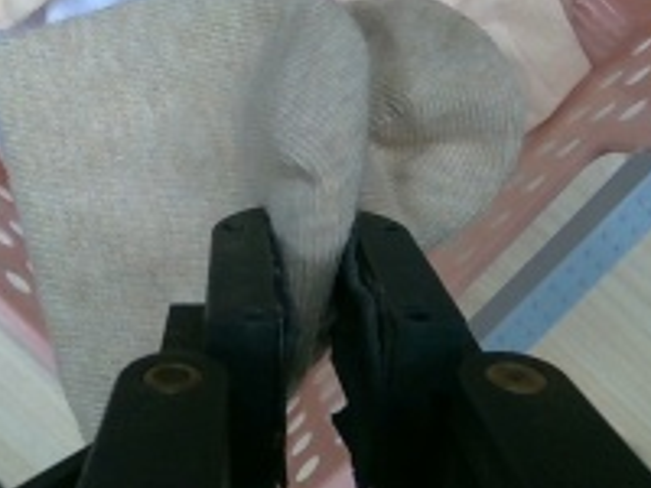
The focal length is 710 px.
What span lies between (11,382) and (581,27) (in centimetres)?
24.3

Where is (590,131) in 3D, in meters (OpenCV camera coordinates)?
(0.079, -0.034, 0.224)

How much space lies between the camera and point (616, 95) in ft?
0.745

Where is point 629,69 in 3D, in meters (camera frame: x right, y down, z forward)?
(0.095, -0.055, 0.233)

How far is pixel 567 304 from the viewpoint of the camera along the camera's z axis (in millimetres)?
184

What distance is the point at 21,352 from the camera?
0.836 feet

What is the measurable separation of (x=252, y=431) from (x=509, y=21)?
0.207 m

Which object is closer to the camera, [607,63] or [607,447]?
[607,447]

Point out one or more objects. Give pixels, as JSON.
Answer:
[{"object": "tan sock", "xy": [206, 128]}]

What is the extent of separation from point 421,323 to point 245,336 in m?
0.018

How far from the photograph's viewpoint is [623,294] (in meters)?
0.274

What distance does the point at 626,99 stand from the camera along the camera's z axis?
220 mm

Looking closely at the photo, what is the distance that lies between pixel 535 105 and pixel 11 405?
0.219 metres

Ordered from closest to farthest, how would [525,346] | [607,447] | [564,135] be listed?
[607,447]
[525,346]
[564,135]

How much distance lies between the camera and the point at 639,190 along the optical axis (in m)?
0.182

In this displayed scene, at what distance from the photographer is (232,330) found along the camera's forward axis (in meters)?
0.072

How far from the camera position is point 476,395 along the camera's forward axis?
0.067 meters

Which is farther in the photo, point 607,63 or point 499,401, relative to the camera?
point 607,63
